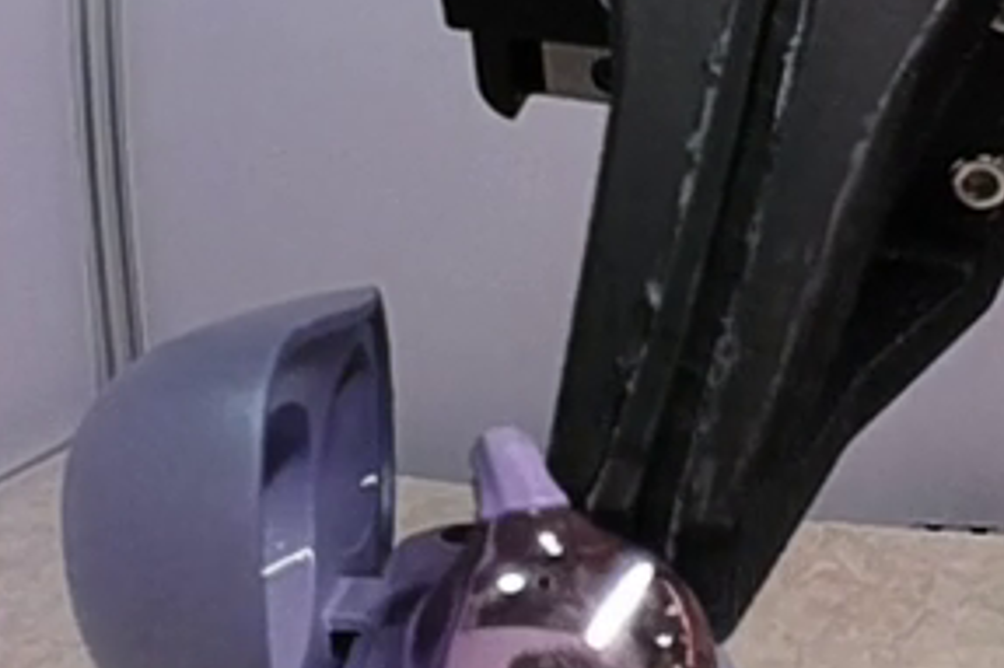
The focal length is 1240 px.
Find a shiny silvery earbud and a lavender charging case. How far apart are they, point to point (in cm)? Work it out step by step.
Shiny silvery earbud: pixel (561, 666), depth ≈ 5.9 cm
Lavender charging case: pixel (243, 585), depth ≈ 5.8 cm
Offset across the image ≈ 1.6 cm
Depth offset = 5.9 − 5.8 = 0.1 cm
Total distance = √(offset across the image² + depth offset²) = √(1.6² + 0.1²) = 1.6 cm
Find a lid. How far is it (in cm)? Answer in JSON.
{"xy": [225, 498], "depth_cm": 5.8}
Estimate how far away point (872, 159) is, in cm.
8.4
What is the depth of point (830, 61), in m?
0.088
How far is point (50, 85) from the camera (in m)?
0.920
